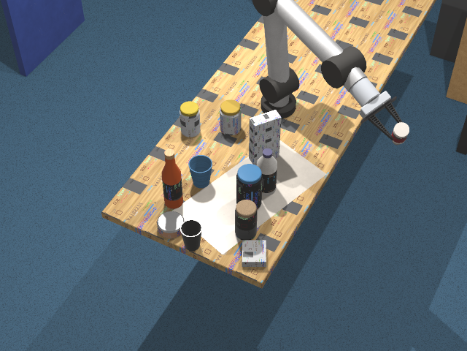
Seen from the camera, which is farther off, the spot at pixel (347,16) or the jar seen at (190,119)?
the spot at pixel (347,16)
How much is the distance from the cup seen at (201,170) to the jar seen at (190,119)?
around 0.19 metres
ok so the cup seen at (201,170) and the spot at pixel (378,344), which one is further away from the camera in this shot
the spot at pixel (378,344)
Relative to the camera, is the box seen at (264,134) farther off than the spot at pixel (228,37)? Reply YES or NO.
NO
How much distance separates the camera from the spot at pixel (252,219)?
around 2.44 metres
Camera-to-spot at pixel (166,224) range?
around 2.52 metres
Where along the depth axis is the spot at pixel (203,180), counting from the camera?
around 2.62 metres
